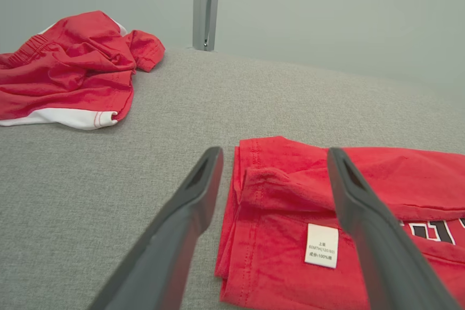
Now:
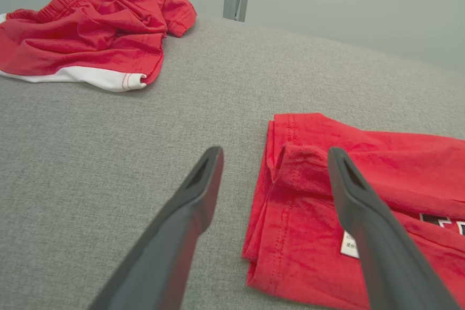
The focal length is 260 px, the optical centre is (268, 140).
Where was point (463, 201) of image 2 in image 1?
[412, 204]
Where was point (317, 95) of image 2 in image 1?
[280, 118]
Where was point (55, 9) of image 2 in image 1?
[25, 53]
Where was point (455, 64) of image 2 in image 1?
[412, 76]
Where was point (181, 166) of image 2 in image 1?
[154, 195]
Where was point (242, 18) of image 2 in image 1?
[211, 47]
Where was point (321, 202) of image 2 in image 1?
[285, 217]
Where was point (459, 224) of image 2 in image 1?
[411, 225]
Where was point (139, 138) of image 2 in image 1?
[113, 172]
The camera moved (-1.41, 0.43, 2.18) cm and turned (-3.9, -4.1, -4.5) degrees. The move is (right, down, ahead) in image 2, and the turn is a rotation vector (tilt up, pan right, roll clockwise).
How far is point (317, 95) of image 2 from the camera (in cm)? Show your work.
Same point in image 1: (280, 118)
Lens distortion: small
Corrected for the turn = (280, 118) rotated by (3.9, 4.1, 4.5) degrees = (301, 102)
Parallax in x = 301 - 317 = -16 px
Pixels from centre = 301 - 268 = 33 px
Depth = (focal length * move right - pixels from centre * move ahead) / parallax = (260 * (-1.41) - 33 * 2.18) / (-16) = (-366.6 - 71.94) / (-16) = -438.54 / (-16) = 27.4 cm
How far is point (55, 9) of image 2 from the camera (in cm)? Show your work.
Same point in image 1: (25, 53)
Lens distortion: too large to triangulate
Depth ~ 26.7 cm
